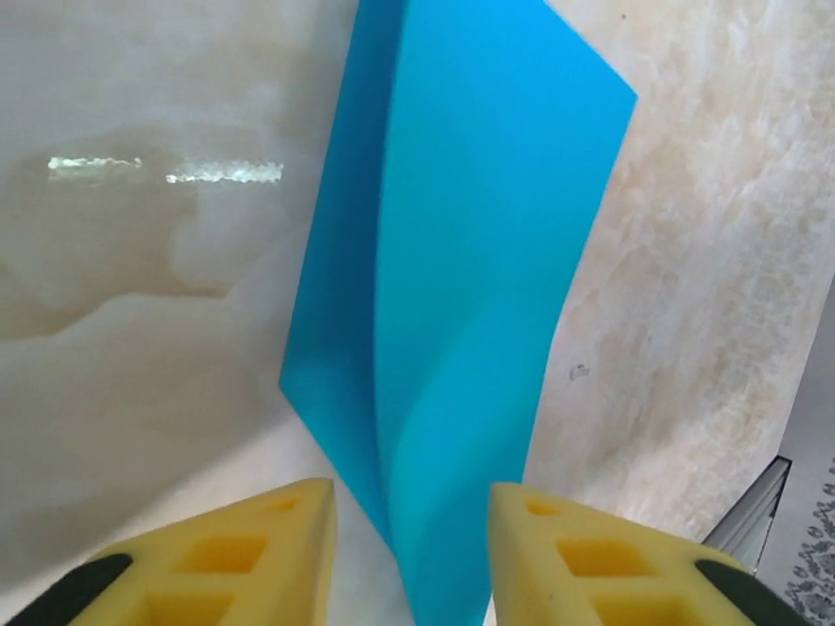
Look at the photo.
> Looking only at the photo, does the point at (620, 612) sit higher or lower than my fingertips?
lower
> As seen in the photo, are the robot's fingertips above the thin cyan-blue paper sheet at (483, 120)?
no
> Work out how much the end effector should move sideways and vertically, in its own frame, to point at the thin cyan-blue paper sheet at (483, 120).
right 1.4 centimeters; up 6.2 centimeters
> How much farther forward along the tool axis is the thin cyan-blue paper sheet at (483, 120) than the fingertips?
4.5 centimeters
